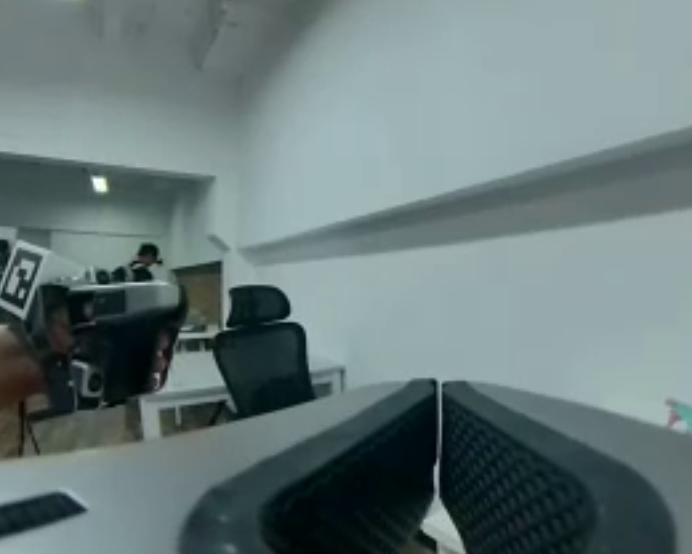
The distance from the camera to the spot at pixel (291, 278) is 2.78 m.
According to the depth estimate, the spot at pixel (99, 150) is 3.07 m from the camera.
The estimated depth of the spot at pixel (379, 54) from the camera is 1.53 m.
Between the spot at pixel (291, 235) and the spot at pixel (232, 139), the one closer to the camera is the spot at pixel (291, 235).
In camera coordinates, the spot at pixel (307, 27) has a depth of 2.25 m.
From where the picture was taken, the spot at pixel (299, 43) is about 2.33 m away.
